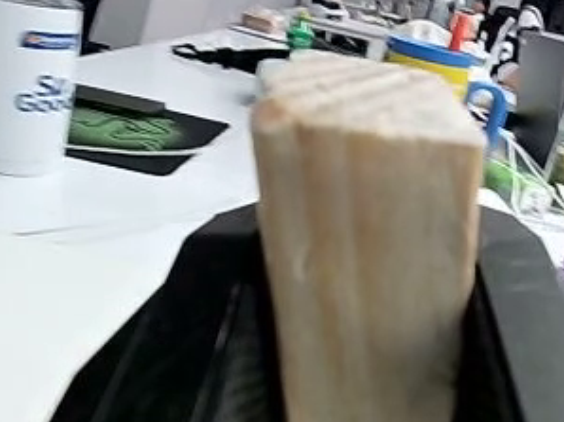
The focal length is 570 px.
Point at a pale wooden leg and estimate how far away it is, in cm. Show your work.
Pixel: (366, 301)
Opposite edges: (275, 319), (460, 319)
Apparent size = 460 - 275 = 185 px
Actual size ≈ 2.2 cm
Distance = focal length * actual size / apparent size = 570 * 2.2 / 185 = 6.8 cm
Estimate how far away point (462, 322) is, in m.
0.067
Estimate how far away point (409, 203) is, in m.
0.062
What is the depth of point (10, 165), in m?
0.549
